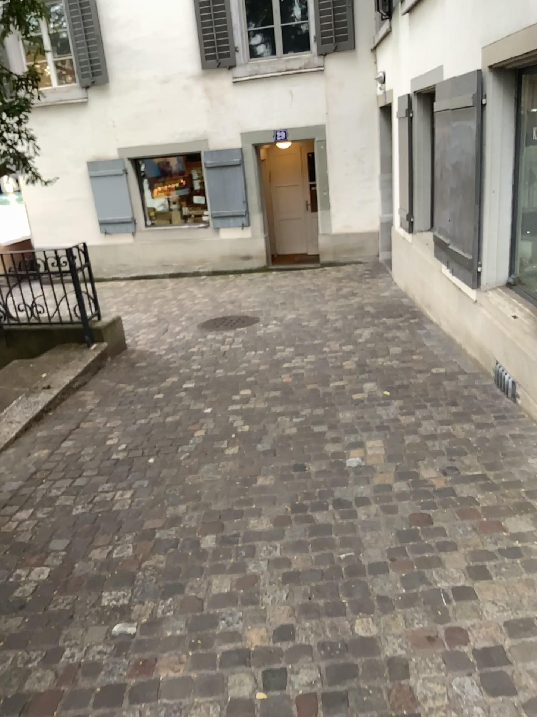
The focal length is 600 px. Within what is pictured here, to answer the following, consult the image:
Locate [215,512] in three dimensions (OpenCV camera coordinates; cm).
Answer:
(-25, 77, 287)

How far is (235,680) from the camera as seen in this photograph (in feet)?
6.05

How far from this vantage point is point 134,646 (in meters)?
2.06

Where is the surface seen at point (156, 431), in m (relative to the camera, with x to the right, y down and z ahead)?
(-0.73, 0.53, 3.94)

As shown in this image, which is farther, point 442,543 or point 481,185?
point 481,185

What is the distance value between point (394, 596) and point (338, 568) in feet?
0.87

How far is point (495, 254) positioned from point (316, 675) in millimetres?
3128

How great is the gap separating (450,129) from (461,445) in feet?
8.41

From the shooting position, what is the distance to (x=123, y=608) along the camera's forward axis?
2270 mm

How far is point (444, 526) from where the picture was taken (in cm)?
248

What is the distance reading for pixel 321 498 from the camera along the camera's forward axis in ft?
9.37

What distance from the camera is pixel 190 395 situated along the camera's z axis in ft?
14.8

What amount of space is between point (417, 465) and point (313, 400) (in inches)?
46.5

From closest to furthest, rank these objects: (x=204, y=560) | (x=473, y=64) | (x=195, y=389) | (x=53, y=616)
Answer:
1. (x=53, y=616)
2. (x=204, y=560)
3. (x=473, y=64)
4. (x=195, y=389)

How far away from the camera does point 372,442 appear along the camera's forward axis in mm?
3357

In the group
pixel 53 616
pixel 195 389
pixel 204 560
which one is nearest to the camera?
pixel 53 616

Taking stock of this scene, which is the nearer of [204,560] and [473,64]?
[204,560]

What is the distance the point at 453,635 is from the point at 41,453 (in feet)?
9.09

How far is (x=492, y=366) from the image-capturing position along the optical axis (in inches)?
159

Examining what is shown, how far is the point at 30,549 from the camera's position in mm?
2748

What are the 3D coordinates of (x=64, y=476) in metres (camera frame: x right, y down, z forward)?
(-1.17, 0.72, 3.45)

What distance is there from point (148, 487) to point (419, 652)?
1.75 meters
